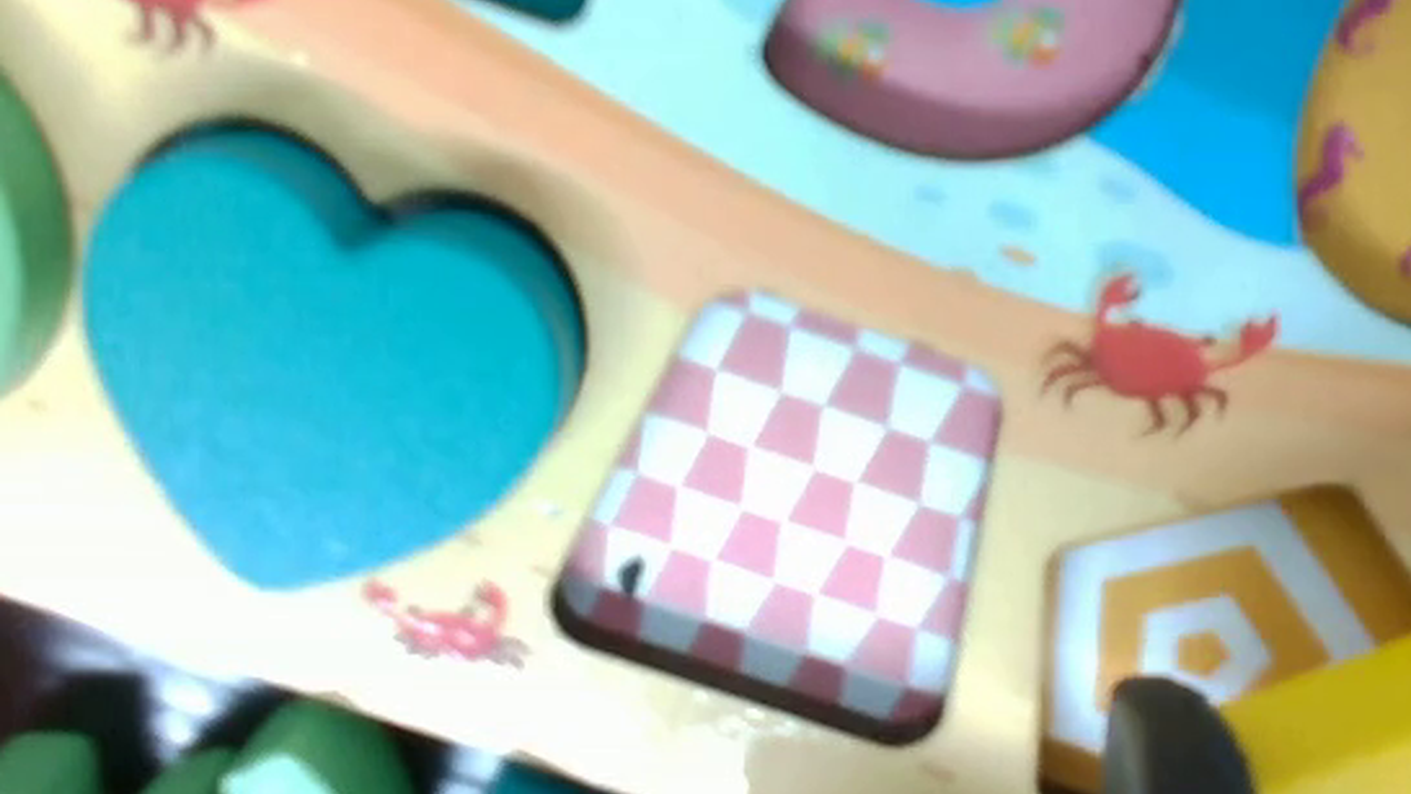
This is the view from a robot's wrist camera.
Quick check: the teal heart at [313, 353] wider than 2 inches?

No

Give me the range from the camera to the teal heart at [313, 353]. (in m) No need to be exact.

0.10 meters

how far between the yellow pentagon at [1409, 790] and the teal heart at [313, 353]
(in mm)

74 millimeters

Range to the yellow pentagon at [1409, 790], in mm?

96 millimeters

